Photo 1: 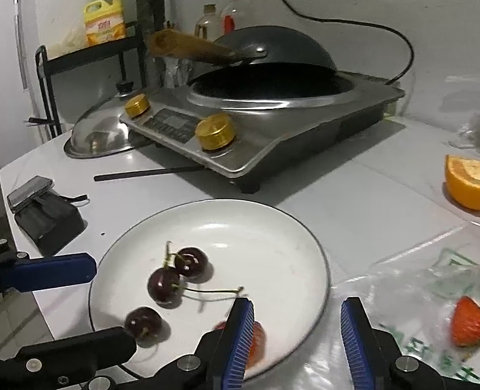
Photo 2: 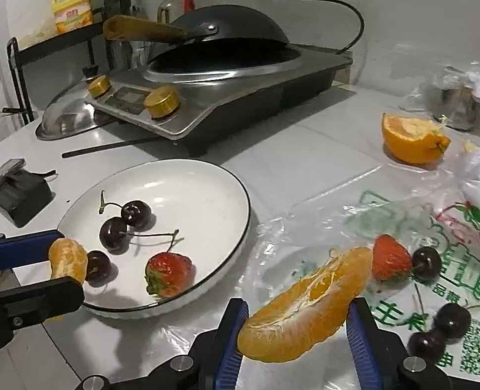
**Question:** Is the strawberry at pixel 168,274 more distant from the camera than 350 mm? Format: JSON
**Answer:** {"value": false}

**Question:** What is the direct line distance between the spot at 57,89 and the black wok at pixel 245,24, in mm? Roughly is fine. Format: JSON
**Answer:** {"value_mm": 946}

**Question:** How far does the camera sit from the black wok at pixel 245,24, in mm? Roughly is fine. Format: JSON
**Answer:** {"value_mm": 501}

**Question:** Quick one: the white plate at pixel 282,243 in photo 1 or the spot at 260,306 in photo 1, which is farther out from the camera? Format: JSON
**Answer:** {"value": "white plate at pixel 282,243 in photo 1"}

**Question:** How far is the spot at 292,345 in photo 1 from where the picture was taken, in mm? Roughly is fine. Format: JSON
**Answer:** {"value_mm": 161}

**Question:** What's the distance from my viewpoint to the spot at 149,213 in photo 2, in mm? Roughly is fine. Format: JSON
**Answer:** {"value_mm": 273}

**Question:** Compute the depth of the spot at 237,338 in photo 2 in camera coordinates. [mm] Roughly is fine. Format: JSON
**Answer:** {"value_mm": 99}

